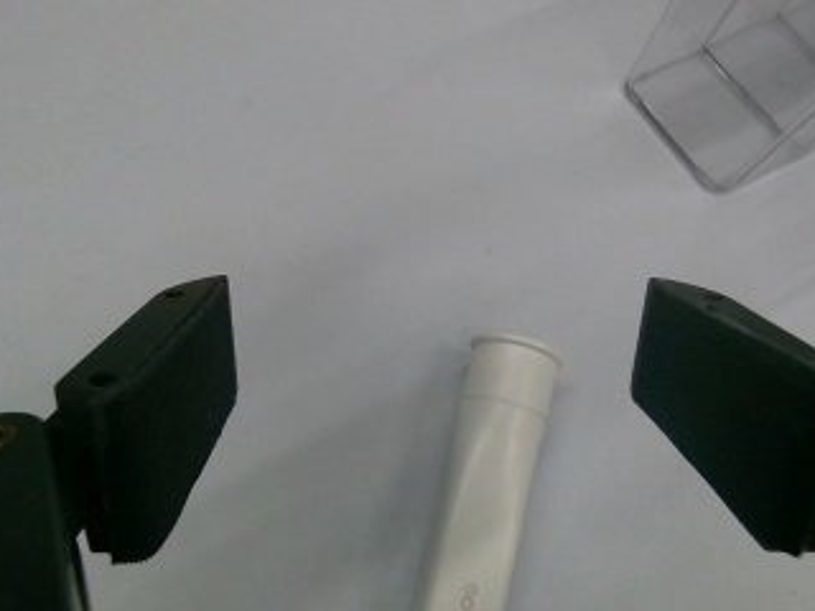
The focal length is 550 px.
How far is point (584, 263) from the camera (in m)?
0.187
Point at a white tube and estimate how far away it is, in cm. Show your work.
Pixel: (495, 469)
Edges: (449, 469), (529, 486)
Apparent size = sqrt((529 - 449)^2 + (486 - 469)^2) = 82 px
Real size: about 2.1 cm
Depth = focal length * real size / apparent size = 550 * 2.1 / 82 = 14.1 cm
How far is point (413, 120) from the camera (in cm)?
20.5
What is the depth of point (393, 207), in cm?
19.1
